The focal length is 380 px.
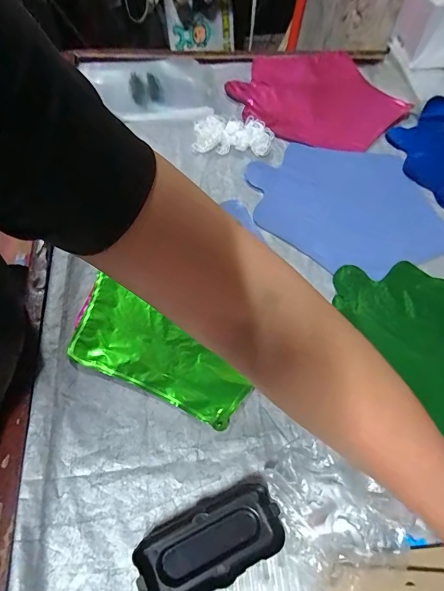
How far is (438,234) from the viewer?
1.596 feet

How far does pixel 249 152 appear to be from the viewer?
20.71 inches

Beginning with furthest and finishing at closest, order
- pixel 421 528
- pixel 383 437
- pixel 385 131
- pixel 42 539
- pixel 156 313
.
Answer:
pixel 385 131, pixel 156 313, pixel 421 528, pixel 42 539, pixel 383 437

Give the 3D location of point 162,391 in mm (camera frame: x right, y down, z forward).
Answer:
(-56, 91, 347)

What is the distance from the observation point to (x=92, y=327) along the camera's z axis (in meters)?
0.377

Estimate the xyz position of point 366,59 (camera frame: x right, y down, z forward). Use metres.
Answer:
(0.235, -0.383, 0.664)

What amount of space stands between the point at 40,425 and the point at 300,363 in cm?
23.0

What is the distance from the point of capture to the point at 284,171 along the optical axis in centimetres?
52.1

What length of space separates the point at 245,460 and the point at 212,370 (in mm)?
89

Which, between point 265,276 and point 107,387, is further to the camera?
point 107,387

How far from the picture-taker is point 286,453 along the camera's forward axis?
327 millimetres

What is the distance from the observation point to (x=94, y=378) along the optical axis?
351 millimetres

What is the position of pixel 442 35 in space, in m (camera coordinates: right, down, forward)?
(0.322, -0.377, 0.600)

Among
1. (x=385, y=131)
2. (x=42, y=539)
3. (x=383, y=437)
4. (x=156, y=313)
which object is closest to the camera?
(x=383, y=437)

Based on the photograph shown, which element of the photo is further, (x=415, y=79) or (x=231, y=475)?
(x=415, y=79)

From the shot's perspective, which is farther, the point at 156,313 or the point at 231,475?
the point at 156,313

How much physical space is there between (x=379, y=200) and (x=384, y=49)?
310 mm

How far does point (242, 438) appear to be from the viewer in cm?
33.4

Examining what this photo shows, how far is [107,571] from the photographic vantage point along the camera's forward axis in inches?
10.58

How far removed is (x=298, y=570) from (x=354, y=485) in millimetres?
83

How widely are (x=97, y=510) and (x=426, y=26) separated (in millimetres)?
760

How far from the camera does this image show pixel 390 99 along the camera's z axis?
0.611 meters

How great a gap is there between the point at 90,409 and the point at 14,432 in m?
0.064
